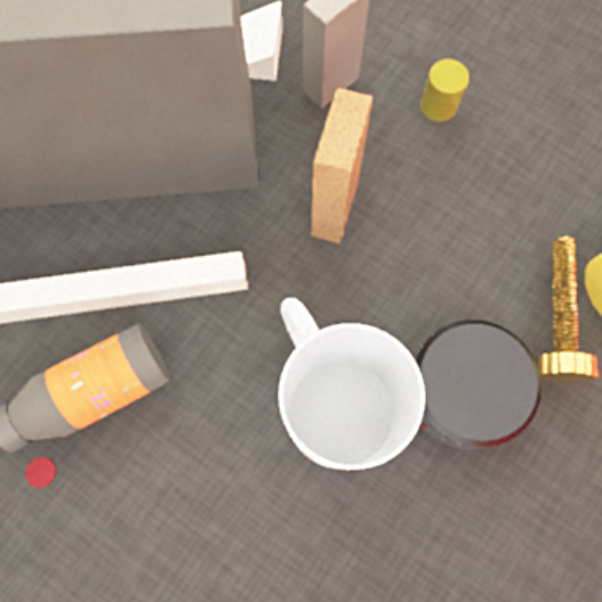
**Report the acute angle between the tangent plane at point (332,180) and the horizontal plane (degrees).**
90

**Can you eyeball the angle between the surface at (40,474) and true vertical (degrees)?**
90

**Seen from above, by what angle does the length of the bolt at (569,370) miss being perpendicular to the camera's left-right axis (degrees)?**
7

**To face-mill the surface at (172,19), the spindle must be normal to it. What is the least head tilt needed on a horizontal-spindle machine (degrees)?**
89

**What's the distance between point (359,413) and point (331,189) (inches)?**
5.9

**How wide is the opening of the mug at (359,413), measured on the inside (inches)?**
2.9

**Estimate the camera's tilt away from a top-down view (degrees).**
17

